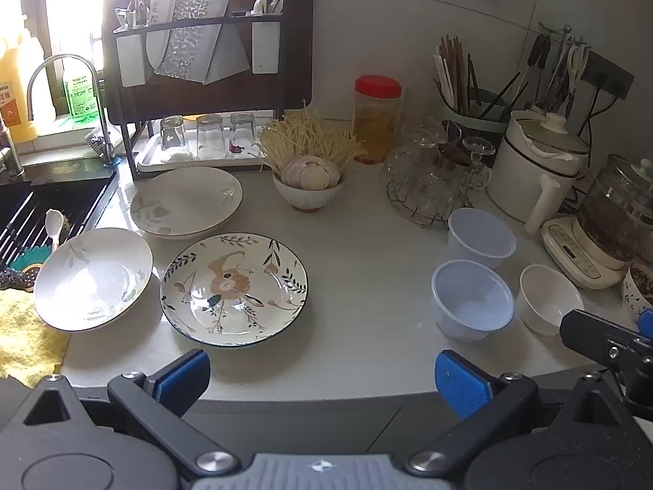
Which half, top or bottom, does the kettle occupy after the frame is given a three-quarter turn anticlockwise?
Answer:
Bottom
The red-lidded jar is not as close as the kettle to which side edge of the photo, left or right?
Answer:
Right
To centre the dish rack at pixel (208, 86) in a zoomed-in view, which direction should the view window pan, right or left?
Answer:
Left
